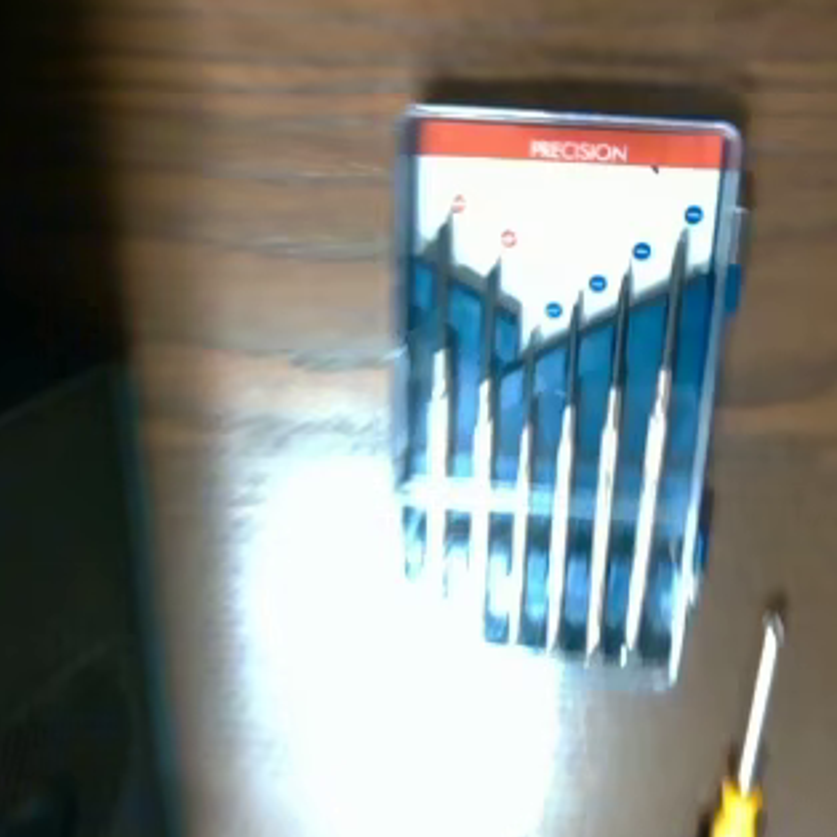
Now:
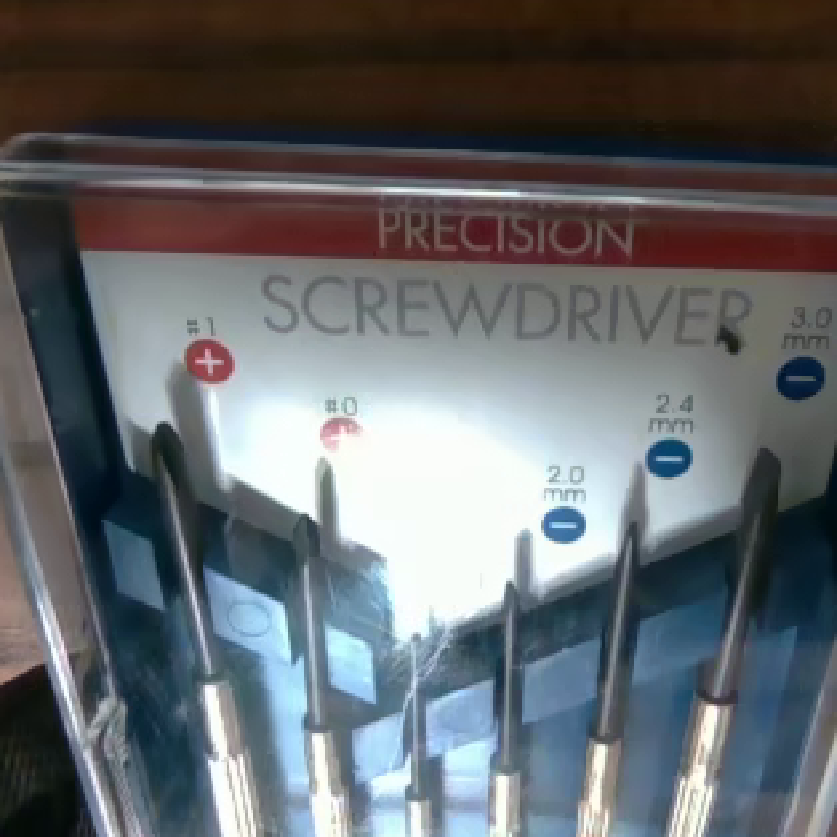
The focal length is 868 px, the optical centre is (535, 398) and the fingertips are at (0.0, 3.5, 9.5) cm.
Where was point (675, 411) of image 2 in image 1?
[644, 228]
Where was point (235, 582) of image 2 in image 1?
[459, 301]
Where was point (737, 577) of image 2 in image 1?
[669, 303]
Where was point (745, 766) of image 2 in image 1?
[679, 402]
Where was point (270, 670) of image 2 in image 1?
[465, 352]
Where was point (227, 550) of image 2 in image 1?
[456, 290]
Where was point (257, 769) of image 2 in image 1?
[452, 409]
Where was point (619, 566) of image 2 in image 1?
[614, 309]
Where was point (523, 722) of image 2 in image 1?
[578, 375]
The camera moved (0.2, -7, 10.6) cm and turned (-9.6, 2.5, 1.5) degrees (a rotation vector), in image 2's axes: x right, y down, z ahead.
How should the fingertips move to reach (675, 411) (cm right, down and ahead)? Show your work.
In image 1: (644, 228)
Lens distortion: small
Without the rotation = (644, 228) rotated by (9.6, -2.5, -1.5) degrees = (603, 69)
Disparity in y = 69 - 411 = -342 px
Pixels from centre = 69 - 398 = -329 px
Depth = (focal length × move down - pixels from centre × move ahead) / disparity = (868 × (-7) - (-329) × 10.6) / (-342) = (-6076 - (-3487.4)) / (-342) = -2588.6 / (-342) = 7.6 cm
Right of the camera = (x - centre x) × depth / focal length = (675 - 535) × 7.6 / 868 = 1.2 cm
Down from the camera = (y - centre y) × depth / focal length = (411 - 398) × 7.6 / 868 = 0.1 cm
Offset = (right, down, depth) - fingertips = (1.2, 0.1, 7.6) - (0.0, 3.5, 9.5) = (1.2, -3.4, -1.9) cm
Between the fingers? no
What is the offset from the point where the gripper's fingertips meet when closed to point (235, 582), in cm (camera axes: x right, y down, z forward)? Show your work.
In image 1: (459, 301)
Lens distortion: small
Without the rotation = (459, 301) rotated by (9.6, -2.5, -1.5) degrees = (413, 151)
Disparity in y = 151 - 582 = -431 px
Pixels from centre = 151 - 398 = -247 px
Depth = (focal length × move down - pixels from centre × move ahead) / disparity = (868 × (-7) - (-247) × 10.6) / (-431) = (-6076 - (-2618.2)) / (-431) = -3457.8 / (-431) = 8.0 cm
Right of the camera = (x - centre x) × depth / focal length = (235 - 535) × 8.0 / 868 = -2.8 cm
Down from the camera = (y - centre y) × depth / focal length = (582 - 398) × 8.0 / 868 = 1.7 cm
Offset = (right, down, depth) - fingertips = (-2.8, 1.7, 8.0) - (0.0, 3.5, 9.5) = (-2.8, -1.8, -1.5) cm
Between the fingers? no
